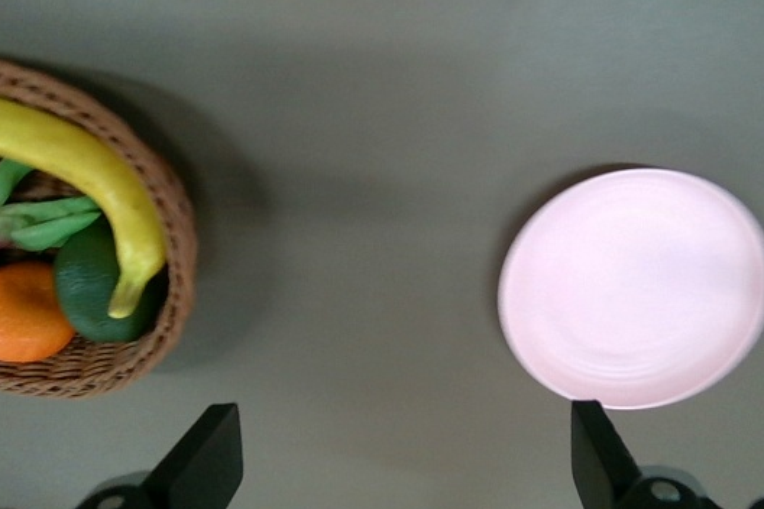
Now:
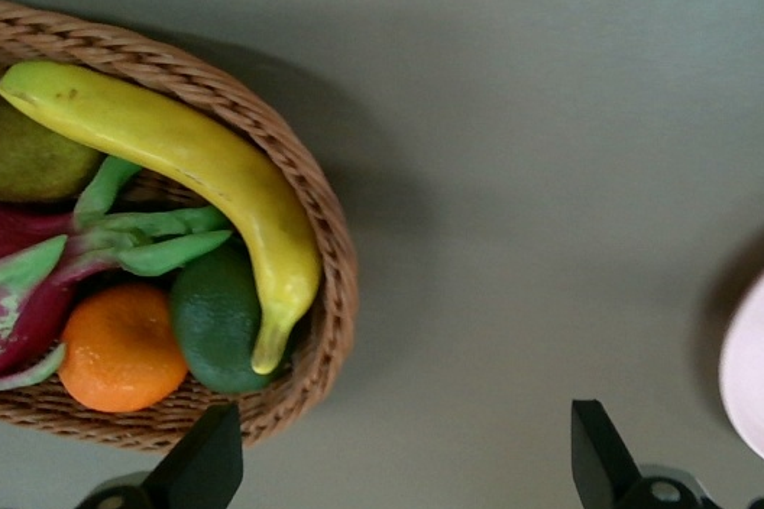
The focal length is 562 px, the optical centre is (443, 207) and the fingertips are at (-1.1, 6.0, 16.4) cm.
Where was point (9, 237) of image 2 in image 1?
out of view
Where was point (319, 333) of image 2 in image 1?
[171, 291]
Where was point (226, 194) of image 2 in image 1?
[90, 183]
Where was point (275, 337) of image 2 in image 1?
[129, 290]
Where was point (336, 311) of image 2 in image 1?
[176, 270]
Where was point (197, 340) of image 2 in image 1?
[71, 296]
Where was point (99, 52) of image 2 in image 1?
out of view
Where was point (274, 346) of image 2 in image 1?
[127, 297]
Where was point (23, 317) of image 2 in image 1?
out of view
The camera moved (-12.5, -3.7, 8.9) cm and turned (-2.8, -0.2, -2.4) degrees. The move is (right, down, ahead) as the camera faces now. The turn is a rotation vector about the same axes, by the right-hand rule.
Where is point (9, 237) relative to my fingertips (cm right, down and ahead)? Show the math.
Match in image 1: out of view, so can't triangulate
Depth ≈ 27.1 cm
Right of the camera ≈ -21.2 cm
Down from the camera ≈ 1.5 cm
From the fingertips = (right, down, depth) - fingertips = (-21.2, 1.5, 27.1) - (-1.1, 6.0, 16.4) = (-20.1, -4.5, 10.7) cm
Would closing now pinch that exact spot? no
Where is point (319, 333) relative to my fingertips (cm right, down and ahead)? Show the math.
Match in image 1: (171, 291)
Lens distortion: small
Corrected for the turn = (171, 291) rotated by (2.8, 0.2, 2.4) degrees = (172, 252)
Parallax in x = 172 - 319 = -147 px
Pixels from centre = 172 - 443 = -271 px
Depth = (focal length * move right - pixels from centre * move ahead) / parallax = (562 * (-12.5) - (-271) * 8.9) / (-147) = (-7025 - (-2411.9)) / (-147) = -4613.1 / (-147) = 31.4 cm
Right of the camera = (x - centre x) * depth / focal length = (319 - 443) * 31.4 / 562 = -6.9 cm
Down from the camera = (y - centre y) * depth / focal length = (333 - 207) * 31.4 / 562 = 7.0 cm
From the fingertips = (right, down, depth) - fingertips = (-6.9, 7.0, 31.4) - (-1.1, 6.0, 16.4) = (-5.8, 1.0, 15.0) cm
Would closing now pinch that exact spot? no
